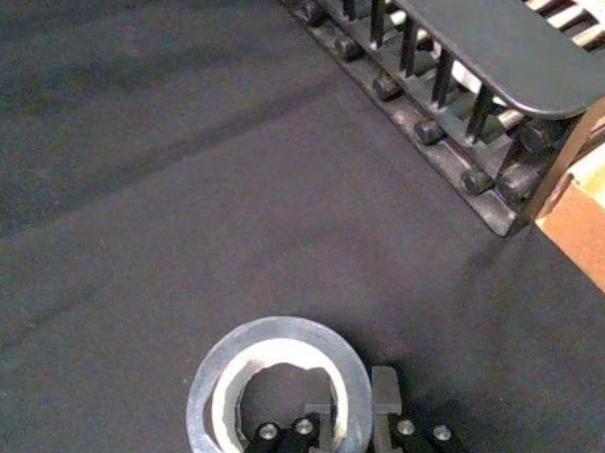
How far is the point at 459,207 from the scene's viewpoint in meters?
0.22

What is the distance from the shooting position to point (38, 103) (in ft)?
0.90

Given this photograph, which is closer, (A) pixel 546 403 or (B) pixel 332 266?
(A) pixel 546 403

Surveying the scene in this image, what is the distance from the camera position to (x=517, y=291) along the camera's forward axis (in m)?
0.20

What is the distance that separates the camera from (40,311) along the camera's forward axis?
218 millimetres

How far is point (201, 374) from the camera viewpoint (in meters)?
0.18

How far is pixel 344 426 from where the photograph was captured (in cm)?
17.2

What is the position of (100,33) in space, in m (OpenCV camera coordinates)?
(-0.112, -0.108, 0.295)

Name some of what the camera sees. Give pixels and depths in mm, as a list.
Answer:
- silver tape [281,412]: 187 mm

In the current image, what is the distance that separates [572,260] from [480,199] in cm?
4.4

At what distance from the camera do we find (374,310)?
20.2 centimetres

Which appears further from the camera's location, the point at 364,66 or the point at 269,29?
the point at 269,29

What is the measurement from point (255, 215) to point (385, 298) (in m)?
0.07

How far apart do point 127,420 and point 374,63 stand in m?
0.19

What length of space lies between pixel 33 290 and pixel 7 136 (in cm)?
9.0

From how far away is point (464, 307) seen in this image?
198mm

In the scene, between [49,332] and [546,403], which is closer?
[546,403]

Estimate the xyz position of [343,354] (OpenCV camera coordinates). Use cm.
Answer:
(1.5, 4.5, 18.2)
